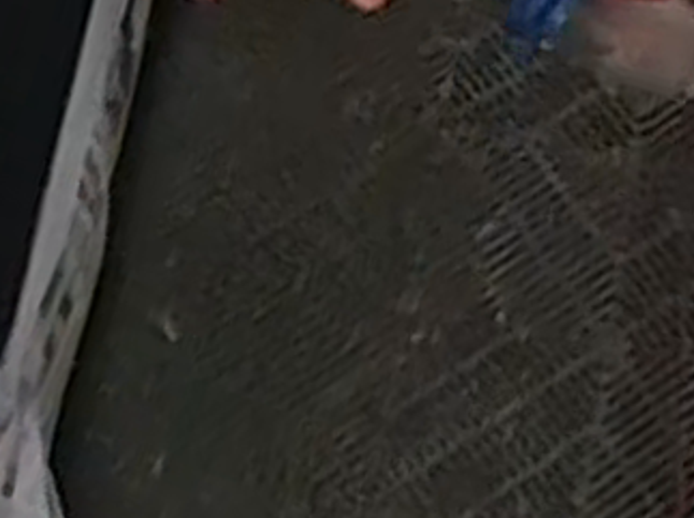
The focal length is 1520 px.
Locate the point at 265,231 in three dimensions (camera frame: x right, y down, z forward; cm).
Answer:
(-8.0, -2.7, 150.3)

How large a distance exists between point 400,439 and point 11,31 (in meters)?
0.71

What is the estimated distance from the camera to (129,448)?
4.718 feet

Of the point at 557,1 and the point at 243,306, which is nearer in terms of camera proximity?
the point at 557,1

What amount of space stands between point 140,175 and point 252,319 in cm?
17.7

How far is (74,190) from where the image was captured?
3.942 ft

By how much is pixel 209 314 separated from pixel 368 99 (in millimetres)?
263

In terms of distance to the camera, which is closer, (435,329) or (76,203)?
(76,203)

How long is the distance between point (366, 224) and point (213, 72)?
8.30 inches

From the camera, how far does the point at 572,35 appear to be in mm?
464

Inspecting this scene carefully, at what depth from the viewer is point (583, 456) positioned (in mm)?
1491

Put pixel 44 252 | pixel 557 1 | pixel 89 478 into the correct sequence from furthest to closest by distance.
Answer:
pixel 89 478 > pixel 44 252 > pixel 557 1

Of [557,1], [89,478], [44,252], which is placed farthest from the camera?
[89,478]

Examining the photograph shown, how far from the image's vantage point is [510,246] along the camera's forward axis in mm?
1514

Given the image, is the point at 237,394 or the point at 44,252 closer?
the point at 44,252

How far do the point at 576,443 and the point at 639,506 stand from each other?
8.5cm

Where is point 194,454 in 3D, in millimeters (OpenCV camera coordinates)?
(-146, 187, 1455)

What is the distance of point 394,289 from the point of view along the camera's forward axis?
151.7 centimetres

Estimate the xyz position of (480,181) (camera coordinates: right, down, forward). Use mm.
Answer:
(133, -77, 1513)

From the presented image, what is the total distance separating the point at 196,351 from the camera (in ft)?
4.85

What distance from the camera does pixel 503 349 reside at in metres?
1.51

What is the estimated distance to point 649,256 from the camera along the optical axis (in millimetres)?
1504

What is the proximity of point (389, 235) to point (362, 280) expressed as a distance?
0.05 m
